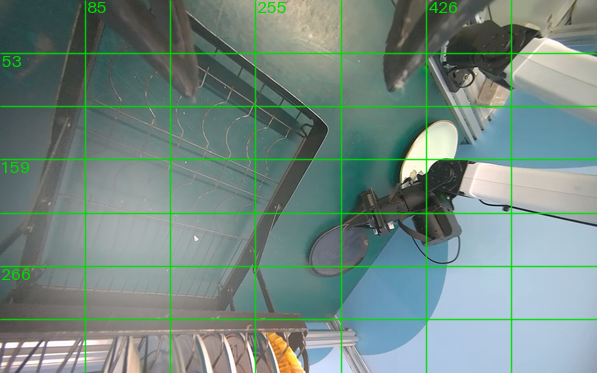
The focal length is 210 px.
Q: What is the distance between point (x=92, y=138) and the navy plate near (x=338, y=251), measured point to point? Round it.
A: The distance is about 21 in.
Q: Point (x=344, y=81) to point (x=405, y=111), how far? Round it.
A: About 7 in, straight-line.
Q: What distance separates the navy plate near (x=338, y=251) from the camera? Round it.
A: Its depth is about 23 in.
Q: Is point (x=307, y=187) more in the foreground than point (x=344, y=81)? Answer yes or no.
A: no
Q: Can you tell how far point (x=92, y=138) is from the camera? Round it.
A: 11 in or so.
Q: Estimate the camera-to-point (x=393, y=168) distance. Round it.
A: Roughly 21 in.
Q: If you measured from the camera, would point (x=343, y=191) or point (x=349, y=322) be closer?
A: The nearer one is point (x=343, y=191).
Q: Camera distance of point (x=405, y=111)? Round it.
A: Looks like 19 in.
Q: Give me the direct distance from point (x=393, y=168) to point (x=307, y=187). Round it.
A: ~10 in
